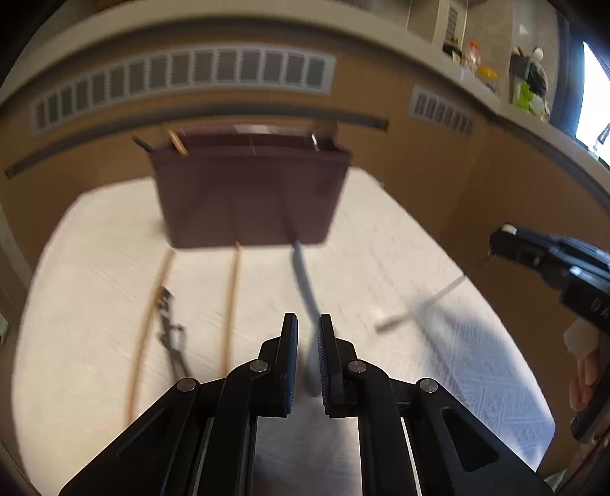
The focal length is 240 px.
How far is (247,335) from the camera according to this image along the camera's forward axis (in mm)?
170

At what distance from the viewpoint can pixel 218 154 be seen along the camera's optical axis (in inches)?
6.41

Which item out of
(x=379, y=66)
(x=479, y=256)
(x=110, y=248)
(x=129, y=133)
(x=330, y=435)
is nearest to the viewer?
(x=330, y=435)

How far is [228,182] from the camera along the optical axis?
7.21 inches

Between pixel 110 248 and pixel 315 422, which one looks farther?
pixel 110 248

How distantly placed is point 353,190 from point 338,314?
25.6 cm

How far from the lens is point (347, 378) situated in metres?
0.075

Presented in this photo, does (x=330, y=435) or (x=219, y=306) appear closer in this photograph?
(x=330, y=435)

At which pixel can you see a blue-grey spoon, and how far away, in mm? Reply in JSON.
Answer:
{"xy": [305, 282], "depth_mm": 218}

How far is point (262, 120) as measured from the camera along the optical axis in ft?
1.153

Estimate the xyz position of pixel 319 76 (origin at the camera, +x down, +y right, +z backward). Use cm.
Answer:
(-31.6, 2.4, -31.8)

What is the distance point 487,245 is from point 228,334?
80.8 cm

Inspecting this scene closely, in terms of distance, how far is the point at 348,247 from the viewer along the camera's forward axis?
269 millimetres

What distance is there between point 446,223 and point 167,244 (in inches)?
34.25

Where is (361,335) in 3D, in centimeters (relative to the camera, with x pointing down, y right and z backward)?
(6.5, 4.7, -18.6)

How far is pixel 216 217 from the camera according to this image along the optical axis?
0.671 feet

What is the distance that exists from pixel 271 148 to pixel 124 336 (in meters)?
0.239

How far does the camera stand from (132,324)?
15.1 centimetres
